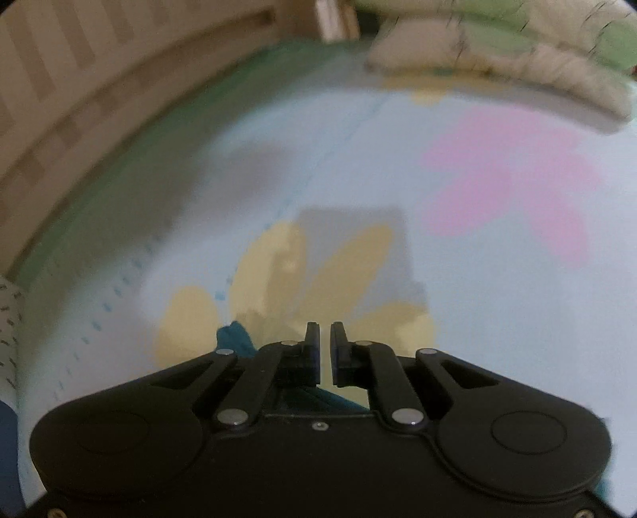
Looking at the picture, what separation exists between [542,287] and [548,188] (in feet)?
0.393

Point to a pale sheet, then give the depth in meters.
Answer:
[477, 298], 0.180 meters

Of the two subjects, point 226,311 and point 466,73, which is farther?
point 466,73

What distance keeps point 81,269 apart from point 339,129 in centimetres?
42.6

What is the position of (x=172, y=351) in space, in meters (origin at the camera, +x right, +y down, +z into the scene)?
(-0.123, 0.070, 0.214)

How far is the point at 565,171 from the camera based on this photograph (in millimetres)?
227

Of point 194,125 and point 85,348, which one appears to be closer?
point 85,348

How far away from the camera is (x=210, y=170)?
38.2 centimetres

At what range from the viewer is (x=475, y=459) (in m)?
0.042

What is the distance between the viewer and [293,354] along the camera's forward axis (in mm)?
96

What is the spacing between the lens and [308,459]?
1.85 inches

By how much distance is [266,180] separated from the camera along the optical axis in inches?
12.75

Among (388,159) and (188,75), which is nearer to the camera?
(388,159)

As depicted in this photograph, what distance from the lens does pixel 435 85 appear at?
40.2cm

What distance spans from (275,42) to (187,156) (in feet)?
2.390

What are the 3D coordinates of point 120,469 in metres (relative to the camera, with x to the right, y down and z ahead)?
(-0.037, 0.037, 0.035)

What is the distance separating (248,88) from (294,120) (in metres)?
0.319

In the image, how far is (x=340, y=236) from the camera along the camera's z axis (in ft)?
0.801
